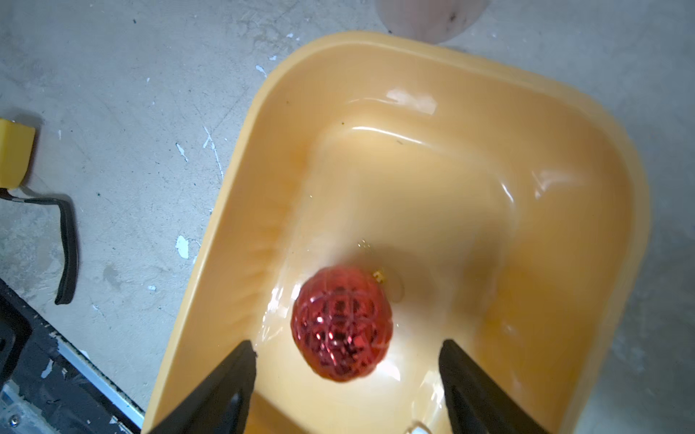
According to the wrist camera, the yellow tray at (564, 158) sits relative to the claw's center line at 6.1 centimeters up.
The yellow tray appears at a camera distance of 10.8 centimeters.
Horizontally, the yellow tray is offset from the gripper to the right.
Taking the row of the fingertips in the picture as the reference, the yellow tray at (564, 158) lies above it.
